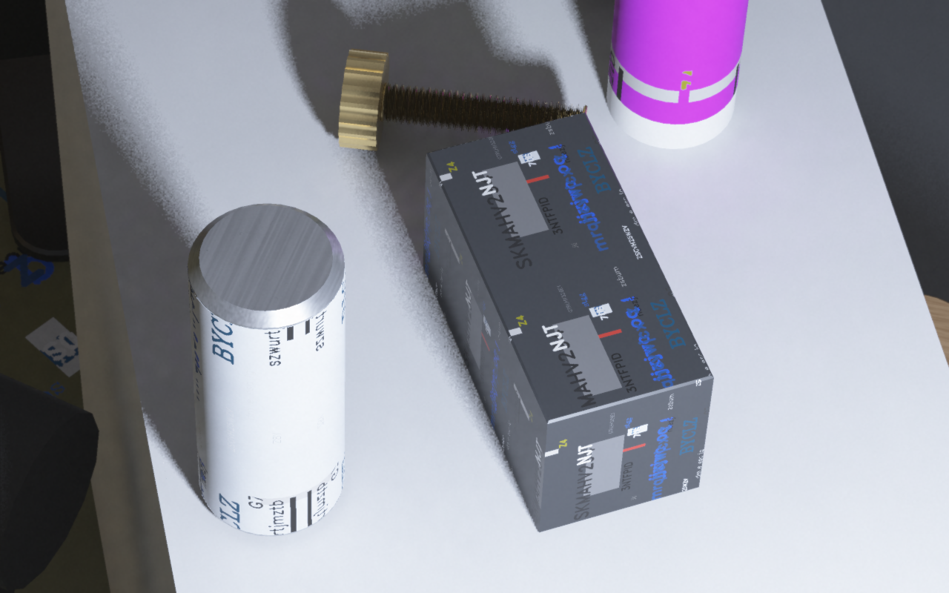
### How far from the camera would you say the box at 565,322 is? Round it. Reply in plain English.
The camera sees the box at 565,322 at a depth of 1.3 metres.

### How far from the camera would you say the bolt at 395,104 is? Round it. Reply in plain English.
The camera sees the bolt at 395,104 at a depth of 1.4 metres.

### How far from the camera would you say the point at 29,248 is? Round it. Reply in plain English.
The camera sees the point at 29,248 at a depth of 2.1 metres.

